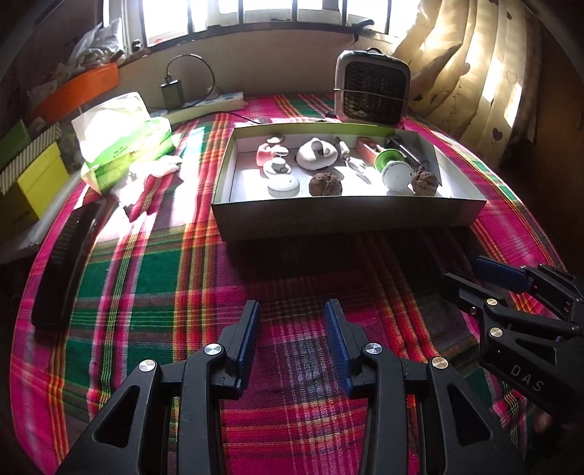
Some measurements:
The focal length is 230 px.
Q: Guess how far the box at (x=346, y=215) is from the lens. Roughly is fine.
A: 6 in, roughly.
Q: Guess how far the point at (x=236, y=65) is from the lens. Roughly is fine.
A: 17 in, roughly.
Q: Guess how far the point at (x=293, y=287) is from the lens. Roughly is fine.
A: 6 in, roughly.
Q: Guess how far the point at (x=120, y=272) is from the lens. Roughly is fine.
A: 6 in, roughly.
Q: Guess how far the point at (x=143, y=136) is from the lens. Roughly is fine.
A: 9 in, roughly.
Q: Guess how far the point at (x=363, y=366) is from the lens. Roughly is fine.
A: 3 in, roughly.
